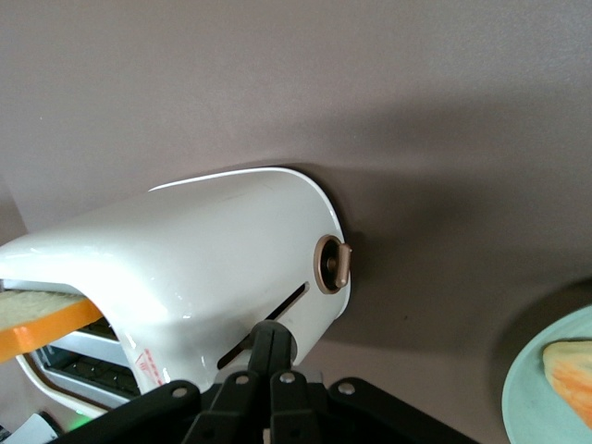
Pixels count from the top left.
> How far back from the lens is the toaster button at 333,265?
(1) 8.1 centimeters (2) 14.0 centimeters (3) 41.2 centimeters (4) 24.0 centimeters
4
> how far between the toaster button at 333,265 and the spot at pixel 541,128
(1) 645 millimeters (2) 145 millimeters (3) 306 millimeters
2
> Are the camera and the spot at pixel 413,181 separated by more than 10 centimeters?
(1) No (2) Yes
2
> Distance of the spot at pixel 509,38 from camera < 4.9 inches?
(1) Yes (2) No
2
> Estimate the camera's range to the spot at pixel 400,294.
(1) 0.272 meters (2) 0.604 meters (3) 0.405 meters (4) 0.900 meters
1
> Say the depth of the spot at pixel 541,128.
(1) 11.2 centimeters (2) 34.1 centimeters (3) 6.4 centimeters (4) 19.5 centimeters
4
